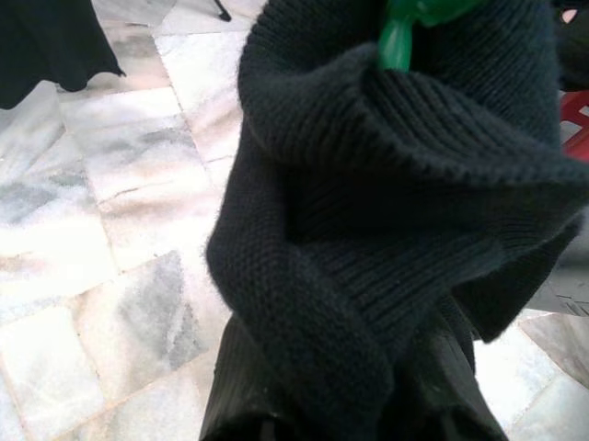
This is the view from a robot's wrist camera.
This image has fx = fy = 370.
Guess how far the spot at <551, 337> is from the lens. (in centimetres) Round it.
84
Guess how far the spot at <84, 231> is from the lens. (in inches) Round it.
33
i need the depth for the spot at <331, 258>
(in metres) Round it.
0.06
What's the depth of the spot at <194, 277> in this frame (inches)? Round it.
32
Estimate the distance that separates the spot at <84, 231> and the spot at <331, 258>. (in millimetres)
914
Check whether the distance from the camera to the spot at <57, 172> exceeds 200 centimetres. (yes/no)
No
